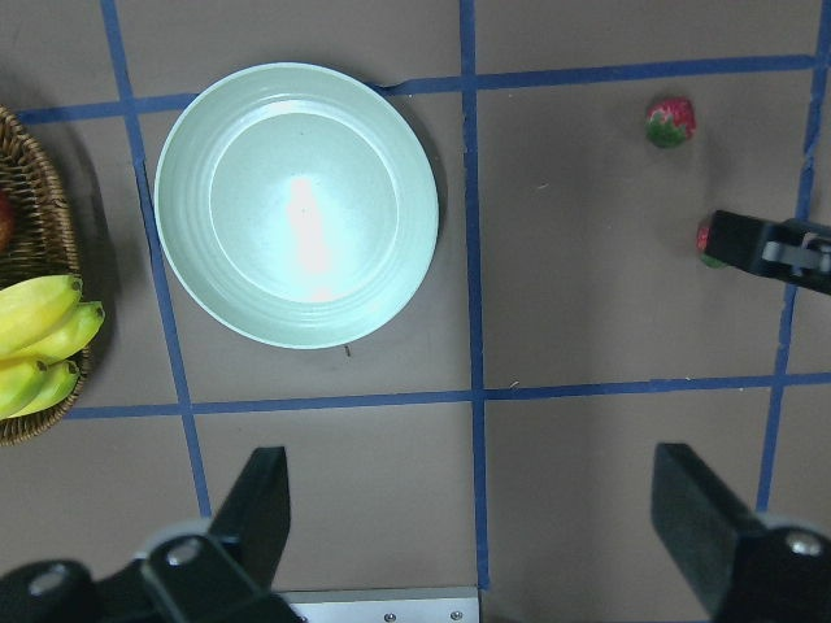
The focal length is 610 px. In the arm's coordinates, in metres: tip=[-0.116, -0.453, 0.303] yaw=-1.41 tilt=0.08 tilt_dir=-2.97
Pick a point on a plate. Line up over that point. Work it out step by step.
Plate: pixel (295, 197)
Going straight down, the gripper lands at: (449, 244)
Error right in the image ≈ -0.110 m
Error up in the image ≈ 0.037 m
Image right, in the arm's axes = (cos(yaw), sin(yaw)) = (cos(-1.41), sin(-1.41)) = (0.160, -0.987)
Image up, in the arm's axes = (-sin(yaw), cos(yaw)) = (0.987, 0.160)
Move = error right * image right + error up * image up = -0.110 * (0.160, -0.987) + 0.037 * (0.987, 0.160) = (0.019, 0.114) m
Target = tip + move = (-0.116, -0.453) + (0.019, 0.114) = (-0.097, -0.339) m
Length of the move = sqrt(0.019^2 + 0.114^2) = 0.116 m
Already lined up (within 0.02 m)? 0.116 >= 0.02, so no
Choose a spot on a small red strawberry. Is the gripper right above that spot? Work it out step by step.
Small red strawberry: pixel (670, 120)
Going straight down, the gripper lands at: (449, 244)
Error right in the image ≈ 0.143 m
Error up in the image ≈ 0.085 m
Image right, in the arm's axes = (cos(yaw), sin(yaw)) = (cos(-1.41), sin(-1.41)) = (0.160, -0.987)
Image up, in the arm's axes = (-sin(yaw), cos(yaw)) = (0.987, 0.160)
Move = error right * image right + error up * image up = 0.143 * (0.160, -0.987) + 0.085 * (0.987, 0.160) = (0.107, -0.128) m
Target = tip + move = (-0.116, -0.453) + (0.107, -0.128) = (-0.009, -0.581) m
Length of the move = sqrt(0.107^2 + (-0.128)^2) = 0.167 m
Lined up (within 0.02 m)? 0.167 >= 0.02, so no
